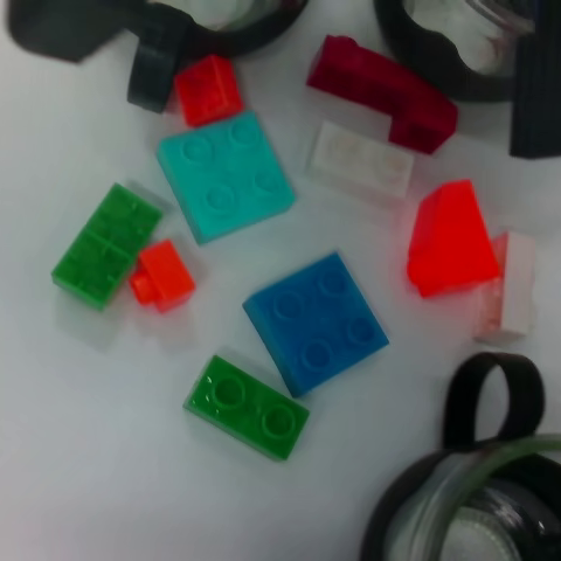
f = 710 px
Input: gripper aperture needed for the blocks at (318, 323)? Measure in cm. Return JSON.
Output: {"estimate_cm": 3.3}
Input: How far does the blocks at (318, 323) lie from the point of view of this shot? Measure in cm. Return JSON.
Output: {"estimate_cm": 20.5}
